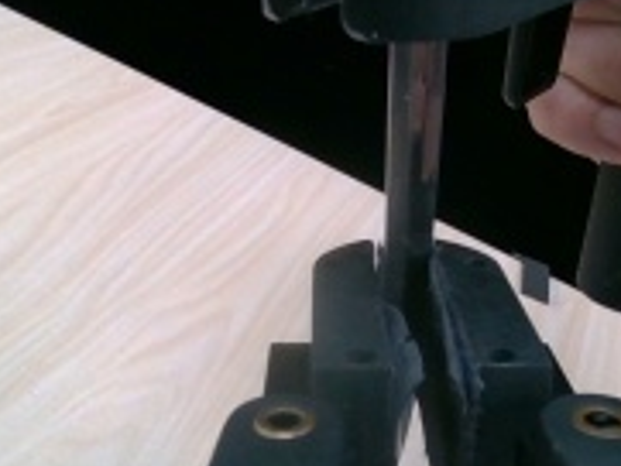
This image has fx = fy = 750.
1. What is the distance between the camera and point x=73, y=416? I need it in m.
Roughly 0.329 m.
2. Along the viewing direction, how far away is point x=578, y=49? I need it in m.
Depth: 0.153 m.
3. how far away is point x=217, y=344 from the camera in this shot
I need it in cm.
Roughly 38.9 cm from the viewpoint.
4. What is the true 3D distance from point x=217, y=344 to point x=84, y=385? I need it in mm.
It's about 73 mm.
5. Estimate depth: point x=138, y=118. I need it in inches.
It's about 21.5 in away.
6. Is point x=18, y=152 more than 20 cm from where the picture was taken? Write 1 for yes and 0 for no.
1
